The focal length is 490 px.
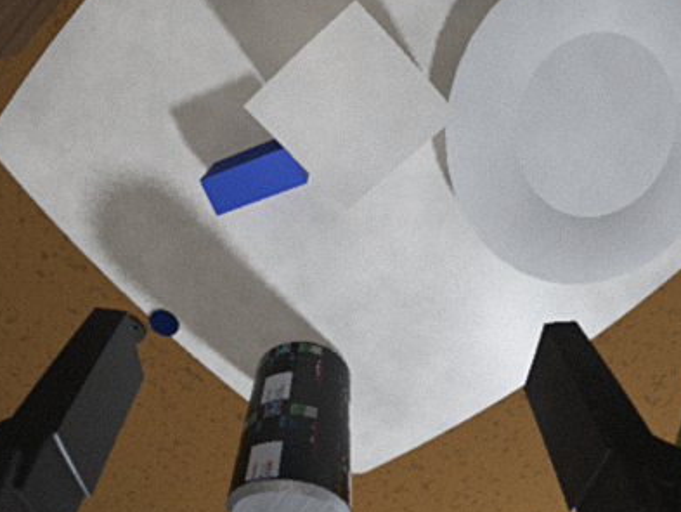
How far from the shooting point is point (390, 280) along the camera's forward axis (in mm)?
302

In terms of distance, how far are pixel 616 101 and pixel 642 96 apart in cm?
1.9

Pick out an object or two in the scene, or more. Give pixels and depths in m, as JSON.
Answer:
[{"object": "cube", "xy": [350, 106], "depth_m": 0.190}, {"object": "coin", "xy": [163, 323], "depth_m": 0.319}, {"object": "can", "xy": [295, 448], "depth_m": 0.238}, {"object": "plate", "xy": [588, 120], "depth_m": 0.248}, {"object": "block", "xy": [252, 176], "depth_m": 0.237}]

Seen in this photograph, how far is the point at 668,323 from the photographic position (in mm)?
323

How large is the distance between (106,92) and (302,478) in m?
0.234

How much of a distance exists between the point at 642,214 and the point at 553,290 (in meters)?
0.078

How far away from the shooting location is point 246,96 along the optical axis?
0.818 ft

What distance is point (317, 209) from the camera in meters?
0.280

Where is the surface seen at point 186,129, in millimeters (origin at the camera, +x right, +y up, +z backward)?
(-87, 70, -258)

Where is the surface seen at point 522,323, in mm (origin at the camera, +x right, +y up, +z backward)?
(125, -48, -318)

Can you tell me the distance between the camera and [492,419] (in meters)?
0.363

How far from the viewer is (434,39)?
23.4 centimetres

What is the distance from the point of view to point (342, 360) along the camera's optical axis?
32.3 cm

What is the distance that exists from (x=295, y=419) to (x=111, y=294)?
158mm

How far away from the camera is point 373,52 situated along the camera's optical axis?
0.180 meters
